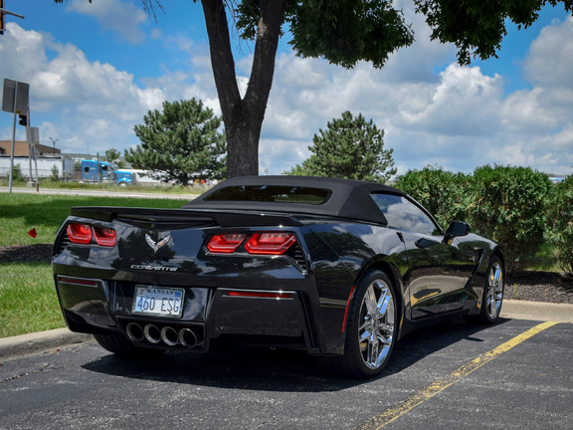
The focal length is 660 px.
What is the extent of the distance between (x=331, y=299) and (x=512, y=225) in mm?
6275

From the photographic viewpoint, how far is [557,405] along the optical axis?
3955 millimetres

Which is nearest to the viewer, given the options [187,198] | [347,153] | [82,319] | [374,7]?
[82,319]

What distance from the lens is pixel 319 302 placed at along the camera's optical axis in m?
3.98

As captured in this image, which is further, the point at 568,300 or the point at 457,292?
the point at 568,300

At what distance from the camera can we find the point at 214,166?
5490 cm

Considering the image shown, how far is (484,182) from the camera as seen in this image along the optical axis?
9621mm

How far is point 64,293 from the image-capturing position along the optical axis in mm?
4575

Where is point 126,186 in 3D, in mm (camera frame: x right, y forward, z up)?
(-12360, 51233, 2195)

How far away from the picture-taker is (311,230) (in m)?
4.11

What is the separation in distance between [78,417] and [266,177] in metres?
2.81

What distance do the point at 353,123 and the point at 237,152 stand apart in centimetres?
3958

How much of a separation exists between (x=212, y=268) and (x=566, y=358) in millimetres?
3167

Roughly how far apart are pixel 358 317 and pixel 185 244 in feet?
3.98

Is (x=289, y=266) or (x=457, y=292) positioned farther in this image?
(x=457, y=292)

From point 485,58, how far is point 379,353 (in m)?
11.5

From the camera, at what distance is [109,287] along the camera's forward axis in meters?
4.32

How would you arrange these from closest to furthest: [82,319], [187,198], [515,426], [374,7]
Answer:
[515,426] < [82,319] < [374,7] < [187,198]

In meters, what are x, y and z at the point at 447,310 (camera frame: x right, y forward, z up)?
(1.43, 5.83, -0.85)

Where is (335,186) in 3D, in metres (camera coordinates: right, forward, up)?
(0.39, 5.24, 0.23)

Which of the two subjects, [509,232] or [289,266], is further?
[509,232]

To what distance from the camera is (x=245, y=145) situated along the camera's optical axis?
36.7 feet

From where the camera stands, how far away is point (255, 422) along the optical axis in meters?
3.56
